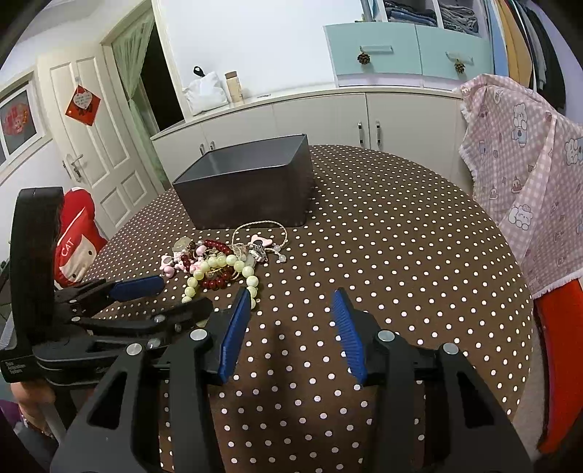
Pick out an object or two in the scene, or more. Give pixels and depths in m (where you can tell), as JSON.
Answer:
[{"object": "red cushion", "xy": [77, 237]}, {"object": "box", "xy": [248, 186], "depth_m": 0.205}]

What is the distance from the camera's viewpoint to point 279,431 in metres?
0.093

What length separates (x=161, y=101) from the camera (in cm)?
169.0

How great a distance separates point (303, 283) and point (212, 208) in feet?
0.430

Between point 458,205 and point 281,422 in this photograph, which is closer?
point 281,422

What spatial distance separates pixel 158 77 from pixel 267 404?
2.414m

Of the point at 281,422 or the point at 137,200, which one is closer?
the point at 281,422

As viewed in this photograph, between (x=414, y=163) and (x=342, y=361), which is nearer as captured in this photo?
(x=342, y=361)

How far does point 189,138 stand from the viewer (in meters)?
0.979

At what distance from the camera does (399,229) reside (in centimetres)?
19.3

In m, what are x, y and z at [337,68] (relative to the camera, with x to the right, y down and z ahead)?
(0.188, -0.673, 0.699)

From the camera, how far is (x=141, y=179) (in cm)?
178.7

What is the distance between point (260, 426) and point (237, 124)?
3.340 feet

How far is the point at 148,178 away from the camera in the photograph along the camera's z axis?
1.885 metres

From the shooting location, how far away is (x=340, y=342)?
0.426ft

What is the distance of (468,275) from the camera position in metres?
0.136

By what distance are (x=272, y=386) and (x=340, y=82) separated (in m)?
0.984

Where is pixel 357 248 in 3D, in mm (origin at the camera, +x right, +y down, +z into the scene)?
(58, 9, 188)
